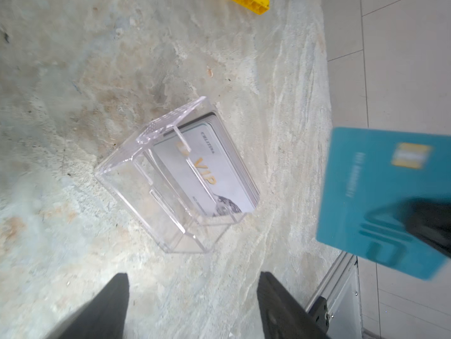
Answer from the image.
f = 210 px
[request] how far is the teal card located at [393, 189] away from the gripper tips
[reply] 13.0 cm
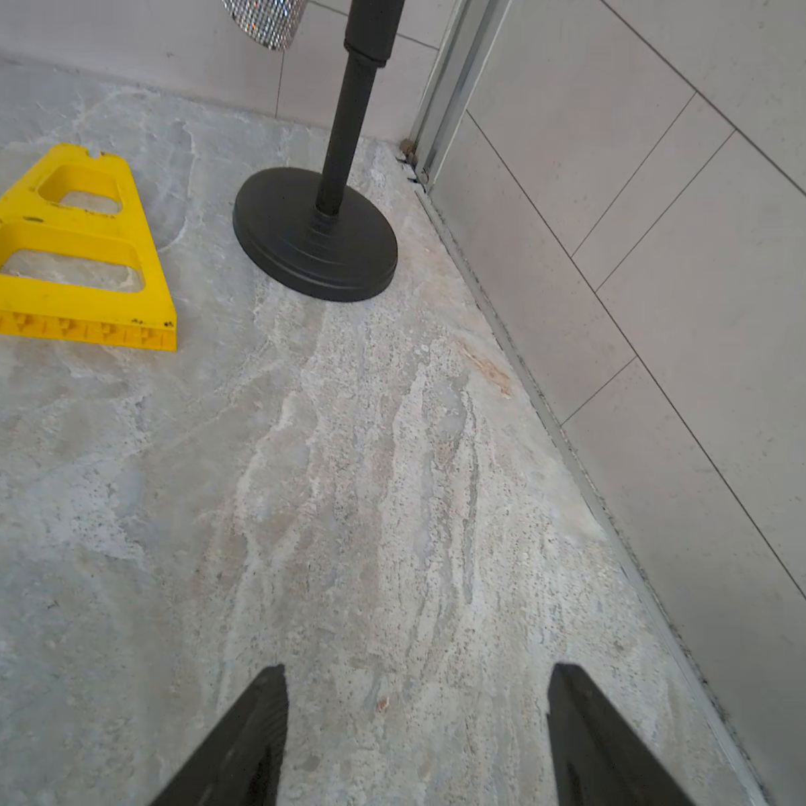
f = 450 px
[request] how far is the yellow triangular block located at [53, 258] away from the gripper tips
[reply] 28.5 cm
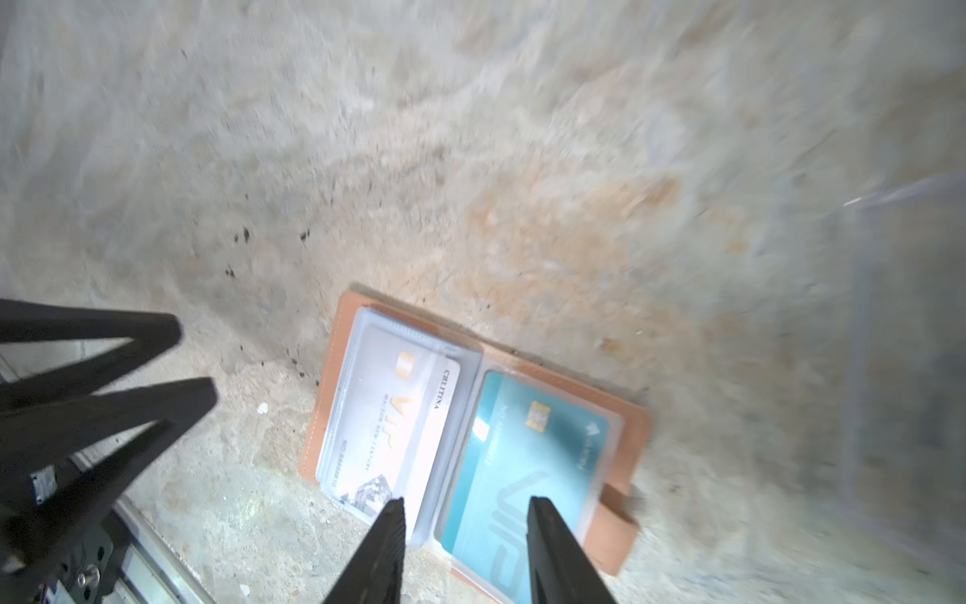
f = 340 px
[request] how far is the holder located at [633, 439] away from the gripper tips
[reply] 8.7 cm
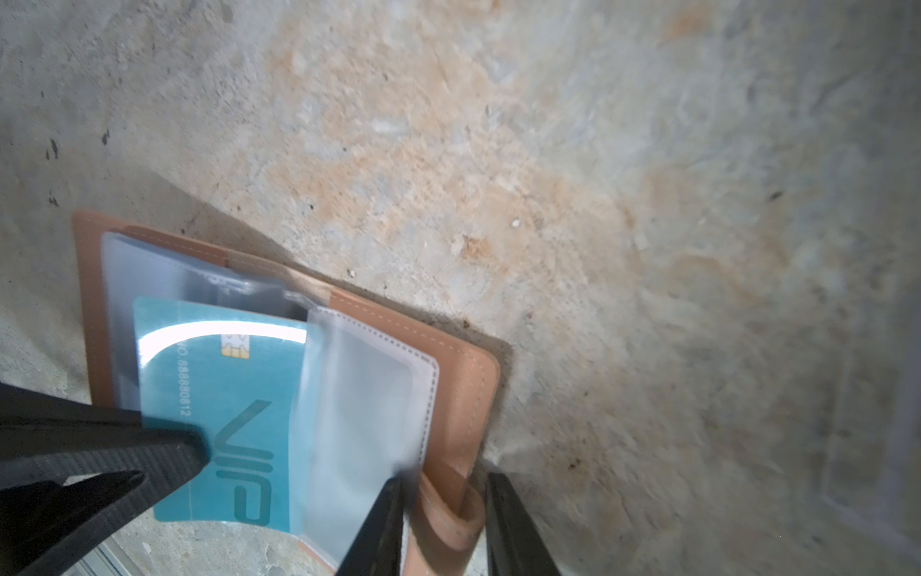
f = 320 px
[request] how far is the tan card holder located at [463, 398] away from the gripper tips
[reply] 2.6 cm
